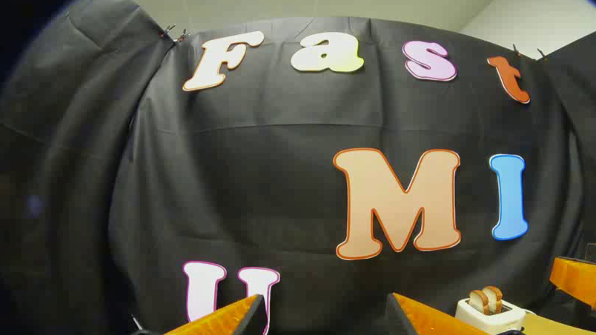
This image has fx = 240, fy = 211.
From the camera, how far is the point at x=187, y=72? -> 85 cm
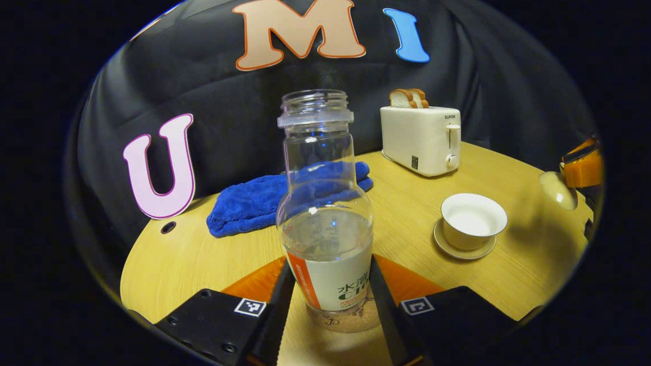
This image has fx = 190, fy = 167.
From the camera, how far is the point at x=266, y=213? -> 30 cm
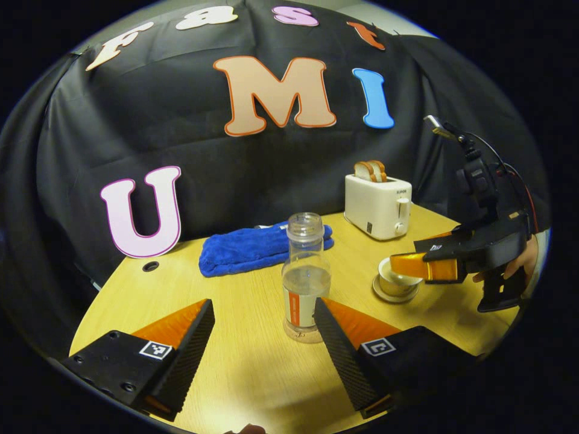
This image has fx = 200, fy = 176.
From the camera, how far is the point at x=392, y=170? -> 69 cm
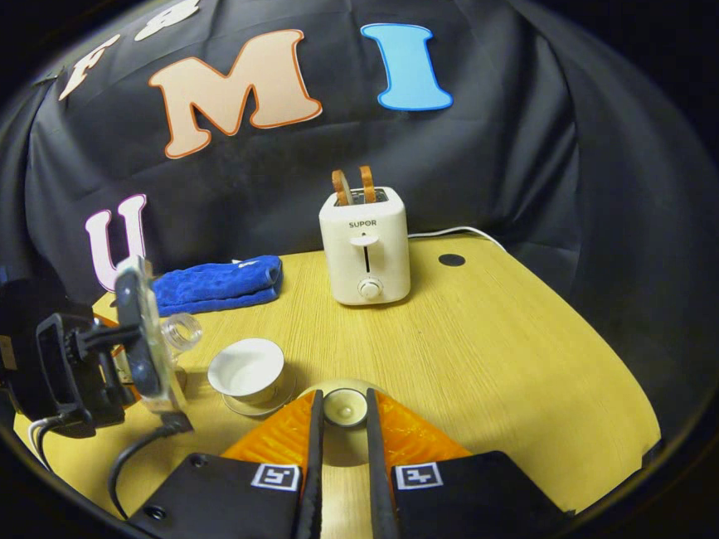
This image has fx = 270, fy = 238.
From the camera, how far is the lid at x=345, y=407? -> 12 cm
